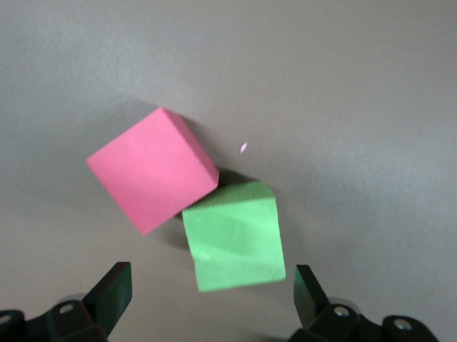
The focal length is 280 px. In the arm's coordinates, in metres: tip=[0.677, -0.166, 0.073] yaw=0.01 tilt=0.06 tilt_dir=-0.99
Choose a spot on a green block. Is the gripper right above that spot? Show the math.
Green block: at (234, 244)
Where the gripper would land: (214, 264)
Gap right in the image ≈ 0.013 m
Gap up in the image ≈ 0.013 m
Image right, in the arm's axes = (cos(yaw), sin(yaw)) = (cos(0.01), sin(0.01)) = (1.000, 0.010)
Image up, in the arm's axes = (-sin(yaw), cos(yaw)) = (-0.010, 1.000)
Move = gap right · image right + gap up · image up = 0.013 · (1.000, 0.010) + 0.013 · (-0.010, 1.000) = (0.013, 0.013) m
New position = tip + move = (0.677, -0.166) + (0.013, 0.013) = (0.690, -0.153) m
Length of the move = √(0.013² + 0.013²) = 0.018 m
Lined up (within 0.02 m)? 0.018 < 0.02, so yes
